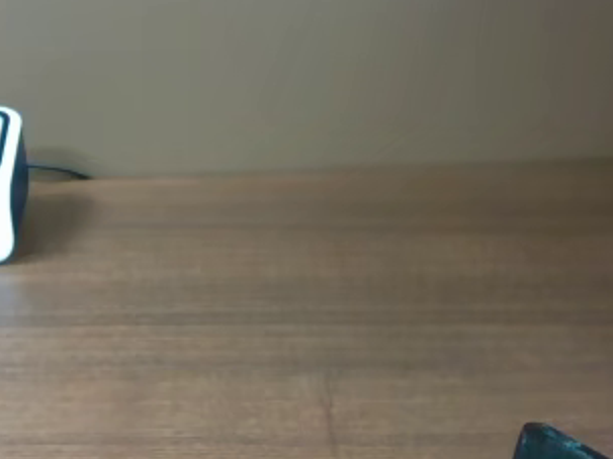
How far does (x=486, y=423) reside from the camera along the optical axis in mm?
357

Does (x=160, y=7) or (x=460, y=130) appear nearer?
(x=160, y=7)

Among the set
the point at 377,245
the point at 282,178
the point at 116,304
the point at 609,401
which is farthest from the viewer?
the point at 282,178

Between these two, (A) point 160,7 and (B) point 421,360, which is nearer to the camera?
(B) point 421,360

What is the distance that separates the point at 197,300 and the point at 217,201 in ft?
0.499

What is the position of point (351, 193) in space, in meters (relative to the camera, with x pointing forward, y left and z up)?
(0.594, -0.036, 0.032)

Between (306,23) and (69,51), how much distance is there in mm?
209

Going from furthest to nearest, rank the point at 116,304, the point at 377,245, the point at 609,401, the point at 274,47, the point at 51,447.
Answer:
the point at 274,47 > the point at 377,245 > the point at 116,304 > the point at 609,401 > the point at 51,447

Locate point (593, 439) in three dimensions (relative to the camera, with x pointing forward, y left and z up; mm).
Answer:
(352, -138, -103)

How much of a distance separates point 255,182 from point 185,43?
142 millimetres

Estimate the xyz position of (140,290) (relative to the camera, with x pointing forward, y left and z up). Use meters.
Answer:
(0.446, 0.116, -0.042)

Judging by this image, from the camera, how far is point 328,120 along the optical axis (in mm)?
620

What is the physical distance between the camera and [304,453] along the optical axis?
329 mm

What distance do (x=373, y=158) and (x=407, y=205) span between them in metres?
0.086

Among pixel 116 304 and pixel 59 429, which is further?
pixel 116 304

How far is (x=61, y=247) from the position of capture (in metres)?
0.491

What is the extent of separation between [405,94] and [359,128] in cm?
5.1

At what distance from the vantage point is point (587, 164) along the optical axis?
2.195 feet

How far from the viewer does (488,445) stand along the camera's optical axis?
34.3 cm

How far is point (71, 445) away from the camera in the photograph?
32.1 centimetres

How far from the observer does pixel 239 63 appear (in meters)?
0.579

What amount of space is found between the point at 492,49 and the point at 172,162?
305mm

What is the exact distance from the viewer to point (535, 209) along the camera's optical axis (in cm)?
58.2
